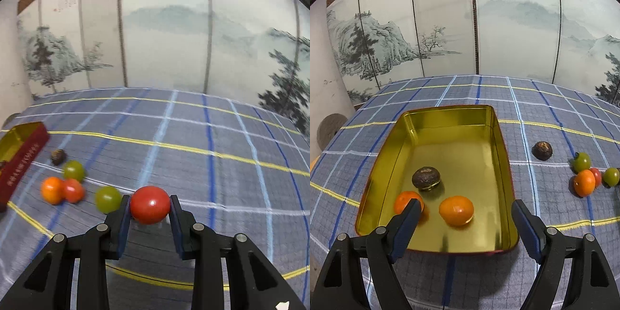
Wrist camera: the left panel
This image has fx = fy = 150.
| the red tomato at (151, 204) to pixel (131, 41) straight line | 0.910 m |
| pixel (81, 120) to pixel (117, 161) straight line | 0.206 m |
| pixel (49, 100) to pixel (39, 176) straight line | 0.575 m |
| pixel (93, 163) to pixel (223, 52) straight line | 0.824 m |
